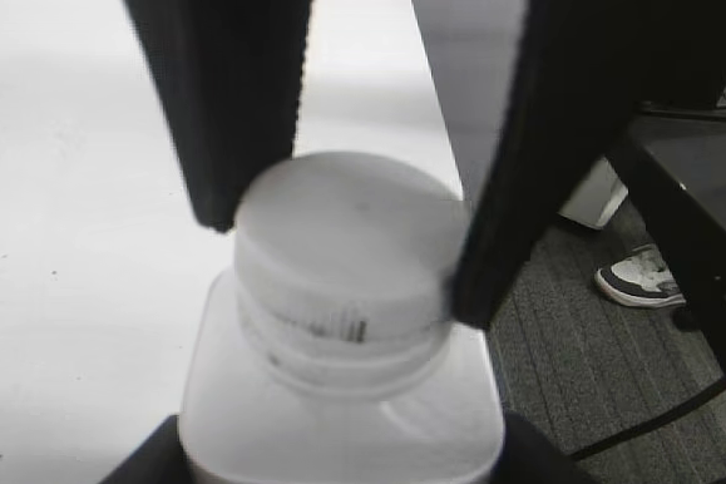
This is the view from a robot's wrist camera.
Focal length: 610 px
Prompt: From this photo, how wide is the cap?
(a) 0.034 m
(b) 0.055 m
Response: (a)

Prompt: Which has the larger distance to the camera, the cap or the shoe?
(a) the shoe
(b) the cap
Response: (a)

